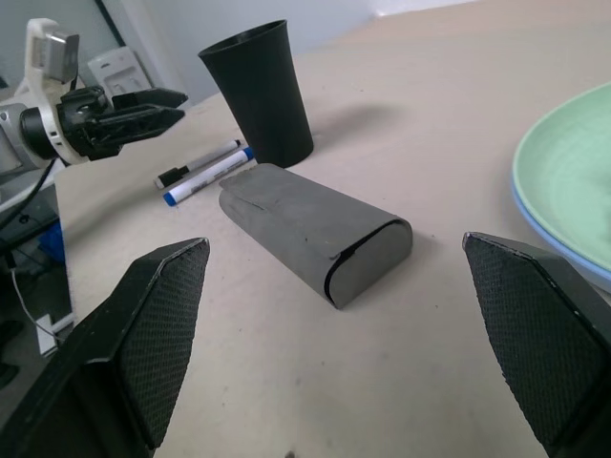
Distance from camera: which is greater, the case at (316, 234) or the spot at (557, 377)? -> the case at (316, 234)
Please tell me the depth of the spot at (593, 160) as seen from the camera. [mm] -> 211mm
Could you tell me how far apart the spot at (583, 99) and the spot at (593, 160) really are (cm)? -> 4.5cm
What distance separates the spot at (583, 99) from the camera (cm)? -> 22.9cm
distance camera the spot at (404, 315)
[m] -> 0.185m
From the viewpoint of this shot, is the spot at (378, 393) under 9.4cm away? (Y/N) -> N
